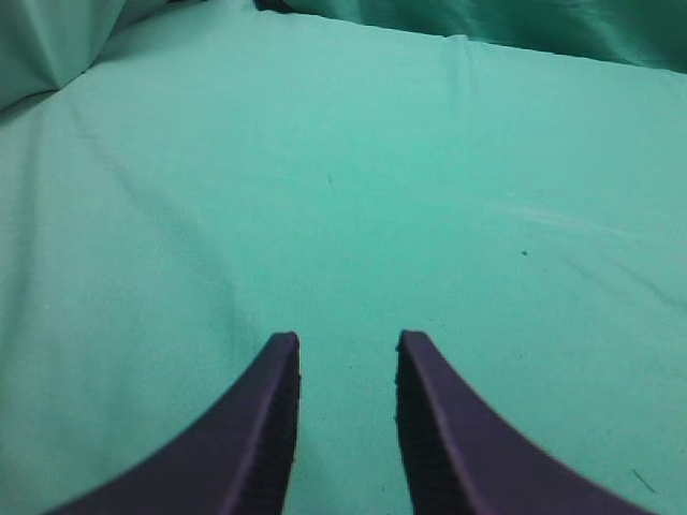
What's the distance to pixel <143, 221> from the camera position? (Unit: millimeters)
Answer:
Roughly 343 millimeters.
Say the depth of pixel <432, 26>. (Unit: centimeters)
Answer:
64 centimeters, roughly.
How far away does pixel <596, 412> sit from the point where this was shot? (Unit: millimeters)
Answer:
Somewhere near 264 millimeters.
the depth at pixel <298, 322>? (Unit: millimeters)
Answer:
Roughly 292 millimeters from the viewpoint.
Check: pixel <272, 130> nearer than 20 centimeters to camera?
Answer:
no
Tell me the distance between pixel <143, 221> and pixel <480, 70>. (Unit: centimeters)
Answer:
They're about 37 centimeters apart.
